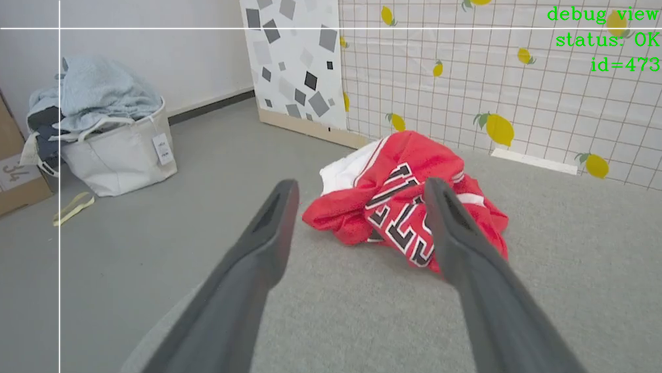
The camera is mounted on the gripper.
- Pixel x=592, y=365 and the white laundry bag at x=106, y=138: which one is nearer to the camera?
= pixel x=592, y=365
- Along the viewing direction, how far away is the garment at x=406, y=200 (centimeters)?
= 29.2
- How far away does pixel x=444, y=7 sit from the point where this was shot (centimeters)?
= 87.0
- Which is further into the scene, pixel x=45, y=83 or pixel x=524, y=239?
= pixel x=45, y=83
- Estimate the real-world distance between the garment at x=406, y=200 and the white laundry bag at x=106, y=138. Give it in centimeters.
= 119.8
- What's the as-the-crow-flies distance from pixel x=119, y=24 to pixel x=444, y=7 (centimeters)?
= 140.6
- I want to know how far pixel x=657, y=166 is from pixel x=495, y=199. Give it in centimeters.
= 70.3
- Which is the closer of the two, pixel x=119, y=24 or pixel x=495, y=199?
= pixel x=495, y=199
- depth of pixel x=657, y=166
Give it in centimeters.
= 73.0
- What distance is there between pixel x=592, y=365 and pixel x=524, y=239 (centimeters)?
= 12.8
